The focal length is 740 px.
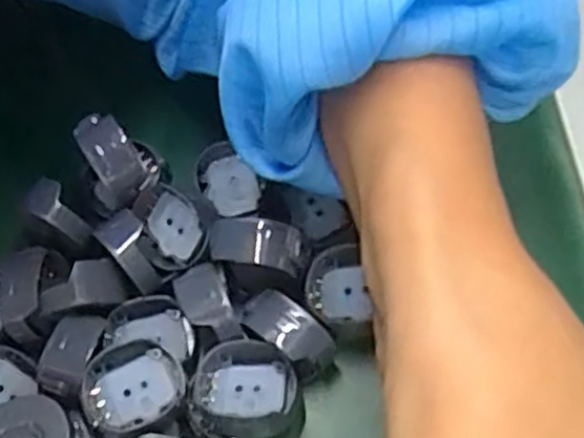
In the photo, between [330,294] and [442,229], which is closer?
[442,229]

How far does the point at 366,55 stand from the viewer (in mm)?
165

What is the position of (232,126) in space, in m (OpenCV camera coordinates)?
(-0.016, -0.024, 0.196)

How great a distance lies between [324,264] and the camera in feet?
0.747

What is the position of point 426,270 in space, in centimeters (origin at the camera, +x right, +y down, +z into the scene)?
(2.5, 1.0, 14.0)

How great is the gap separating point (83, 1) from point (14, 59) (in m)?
0.093

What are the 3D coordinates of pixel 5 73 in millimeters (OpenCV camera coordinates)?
(-122, -62, 315)

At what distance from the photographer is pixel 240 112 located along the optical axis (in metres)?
0.195

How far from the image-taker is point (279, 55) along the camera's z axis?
0.564ft

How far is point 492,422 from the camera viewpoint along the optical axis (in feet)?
0.394

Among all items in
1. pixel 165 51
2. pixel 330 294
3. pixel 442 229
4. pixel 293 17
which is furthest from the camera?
pixel 165 51

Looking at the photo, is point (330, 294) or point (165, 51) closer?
point (330, 294)

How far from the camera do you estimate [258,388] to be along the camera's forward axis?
21.1 centimetres

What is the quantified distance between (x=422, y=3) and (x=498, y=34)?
0.066 ft

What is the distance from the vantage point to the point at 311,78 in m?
0.171

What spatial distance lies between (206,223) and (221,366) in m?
0.045

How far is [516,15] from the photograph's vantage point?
0.171 m

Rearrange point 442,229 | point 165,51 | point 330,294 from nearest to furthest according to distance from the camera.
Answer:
point 442,229
point 330,294
point 165,51

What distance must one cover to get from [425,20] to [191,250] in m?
0.109

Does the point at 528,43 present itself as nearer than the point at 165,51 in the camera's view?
Yes

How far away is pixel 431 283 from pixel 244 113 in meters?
0.079

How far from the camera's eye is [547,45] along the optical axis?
179mm

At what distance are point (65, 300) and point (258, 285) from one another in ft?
0.189
